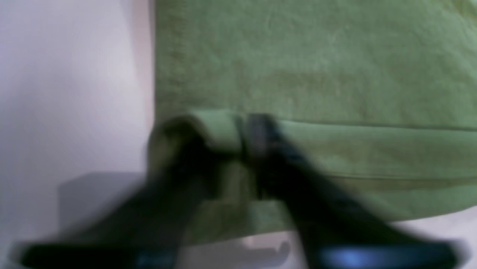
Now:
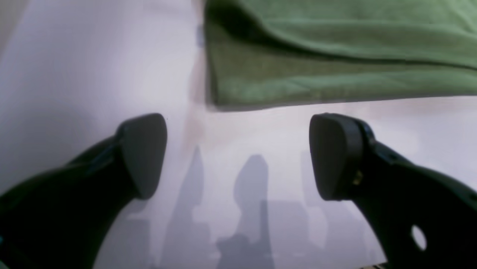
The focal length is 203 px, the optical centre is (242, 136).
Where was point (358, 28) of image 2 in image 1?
[367, 139]
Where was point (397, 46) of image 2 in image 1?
[411, 161]
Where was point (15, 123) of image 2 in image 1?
out of view
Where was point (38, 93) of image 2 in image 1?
out of view
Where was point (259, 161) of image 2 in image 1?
out of view
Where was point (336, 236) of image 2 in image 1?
out of view
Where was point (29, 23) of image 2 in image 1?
out of view
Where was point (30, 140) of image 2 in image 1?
out of view
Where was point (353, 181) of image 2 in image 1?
on the gripper
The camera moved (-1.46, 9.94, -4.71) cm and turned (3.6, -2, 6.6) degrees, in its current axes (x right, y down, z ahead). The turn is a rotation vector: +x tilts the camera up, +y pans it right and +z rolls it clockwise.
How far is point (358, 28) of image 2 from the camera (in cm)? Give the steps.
Same point in image 1: (367, 139)
Lens distortion: small
Without the rotation = (367, 139) rotated by (-3.6, 2, -6.6) degrees = (377, 137)
Parallax in y = 137 - 28 = 109 px
Pixels from centre = 137 - 136 = 1 px
Depth = (focal length · move down - pixels from centre · move ahead) / parallax = (203 · 9.94 - 1 · (-4.71)) / 109 = (2017.82 - (-4.71)) / 109 = 2022.53 / 109 = 18.6 cm
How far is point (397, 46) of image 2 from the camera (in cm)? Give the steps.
Same point in image 1: (411, 161)
Lens distortion: small
Without the rotation = (411, 161) rotated by (-3.6, 2, -6.6) degrees = (427, 154)
Parallax in y = 154 - 46 = 108 px
Pixels from centre = 154 - 136 = 18 px
Depth = (focal length · move down - pixels from centre · move ahead) / parallax = (203 · 9.94 - 18 · (-4.71)) / 108 = (2017.82 - (-84.78)) / 108 = 2102.6 / 108 = 19.5 cm
